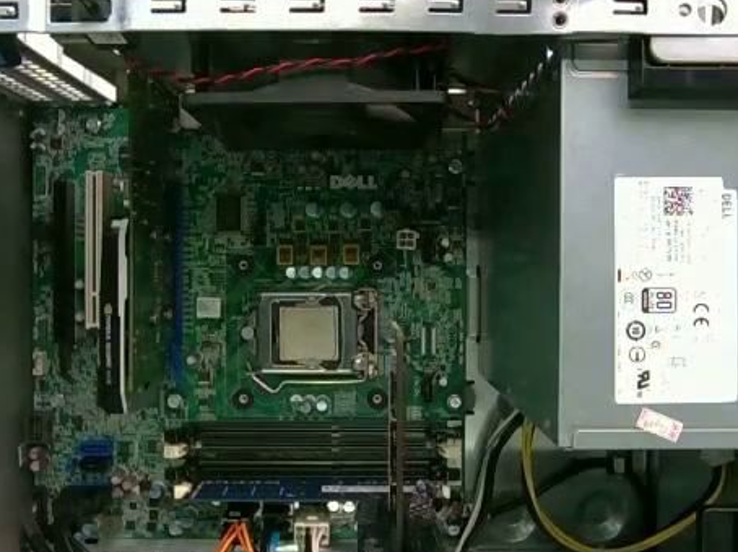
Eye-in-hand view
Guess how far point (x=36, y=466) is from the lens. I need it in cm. 35cm or so.
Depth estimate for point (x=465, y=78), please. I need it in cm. Somewhere near 27cm.
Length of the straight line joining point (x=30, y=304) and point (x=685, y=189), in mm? Estimated: 330mm.
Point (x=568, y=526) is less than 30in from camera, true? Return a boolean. true
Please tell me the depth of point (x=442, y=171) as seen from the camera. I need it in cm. I'd estimate 36cm.
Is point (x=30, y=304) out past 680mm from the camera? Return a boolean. false
